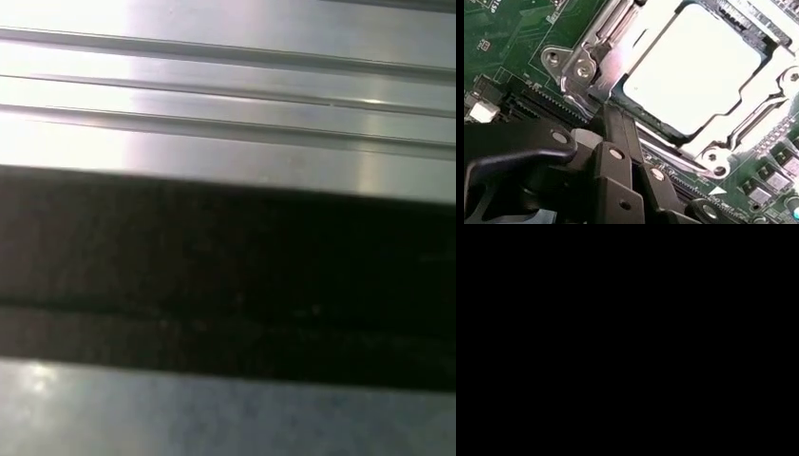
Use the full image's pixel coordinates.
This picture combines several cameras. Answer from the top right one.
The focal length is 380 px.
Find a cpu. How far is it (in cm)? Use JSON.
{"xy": [700, 71], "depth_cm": 14.6}
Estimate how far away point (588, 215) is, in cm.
9.0
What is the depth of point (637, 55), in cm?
14.4
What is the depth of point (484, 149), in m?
0.092
